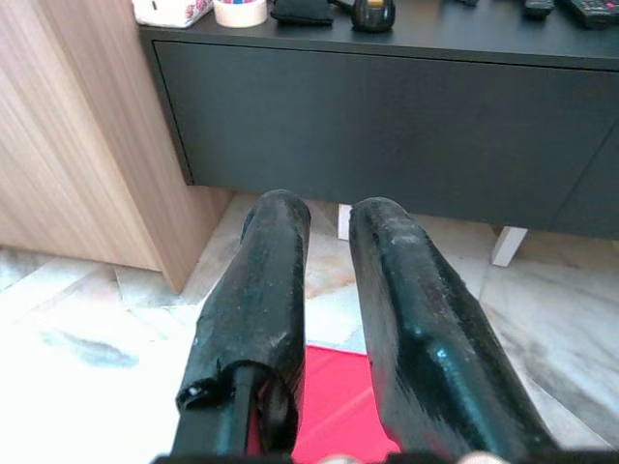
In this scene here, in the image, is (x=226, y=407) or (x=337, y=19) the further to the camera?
(x=337, y=19)

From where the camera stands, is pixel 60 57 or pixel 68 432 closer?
pixel 60 57

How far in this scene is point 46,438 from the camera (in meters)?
0.75

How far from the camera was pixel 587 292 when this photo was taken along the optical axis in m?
0.94

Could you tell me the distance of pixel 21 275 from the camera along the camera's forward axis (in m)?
1.02

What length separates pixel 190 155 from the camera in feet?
2.80

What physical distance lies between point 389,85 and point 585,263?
0.75 meters

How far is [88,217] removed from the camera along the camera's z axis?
31.88 inches

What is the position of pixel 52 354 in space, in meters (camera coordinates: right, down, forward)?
(-0.561, 0.286, 0.863)

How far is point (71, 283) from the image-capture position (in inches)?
39.19

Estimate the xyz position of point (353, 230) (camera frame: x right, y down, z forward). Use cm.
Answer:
(1.1, 0.1, 9.4)

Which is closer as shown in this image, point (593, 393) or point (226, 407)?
point (226, 407)

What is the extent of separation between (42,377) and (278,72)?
0.79 metres

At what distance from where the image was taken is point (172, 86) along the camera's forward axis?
74.1 cm

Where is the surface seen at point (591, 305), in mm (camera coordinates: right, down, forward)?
(668, 191, 913)

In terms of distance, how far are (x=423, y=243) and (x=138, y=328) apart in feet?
3.14

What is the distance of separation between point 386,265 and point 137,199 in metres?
0.76

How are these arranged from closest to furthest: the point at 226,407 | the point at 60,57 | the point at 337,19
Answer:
the point at 226,407 < the point at 60,57 < the point at 337,19

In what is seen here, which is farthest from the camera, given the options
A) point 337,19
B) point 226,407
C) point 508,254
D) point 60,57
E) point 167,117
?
point 508,254

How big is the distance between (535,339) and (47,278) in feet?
3.90

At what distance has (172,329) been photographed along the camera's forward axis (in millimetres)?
901

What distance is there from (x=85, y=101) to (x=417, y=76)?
0.52 m

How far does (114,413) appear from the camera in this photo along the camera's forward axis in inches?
30.58
